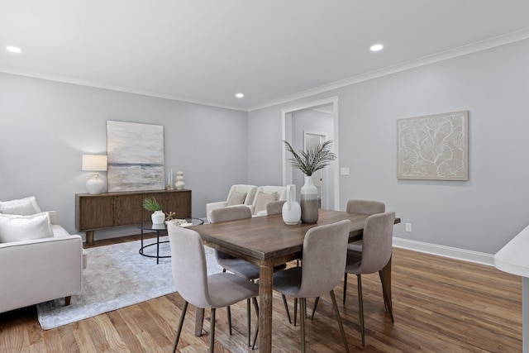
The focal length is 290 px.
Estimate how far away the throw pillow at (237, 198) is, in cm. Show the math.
Opposite edges: (227, 199), (245, 199)
Real size ≈ 31.9 cm
Apparent size = 245 − 227 = 18 px
Distance from the camera = focal length × real size ÷ apparent size = 290 × 31.9 ÷ 18 = 513.9 cm
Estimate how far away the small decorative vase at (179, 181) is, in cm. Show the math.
Opposite edges: (179, 171), (179, 189)
Real size ≈ 35.5 cm
Apparent size = 189 − 171 = 18 px
Distance from the camera = focal length × real size ÷ apparent size = 290 × 35.5 ÷ 18 = 571.9 cm
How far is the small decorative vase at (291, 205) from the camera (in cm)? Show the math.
Opposite edges: (291, 184), (291, 225)
Real size ≈ 30.3 cm
Apparent size = 225 − 184 = 41 px
Distance from the camera = focal length × real size ÷ apparent size = 290 × 30.3 ÷ 41 = 214.3 cm
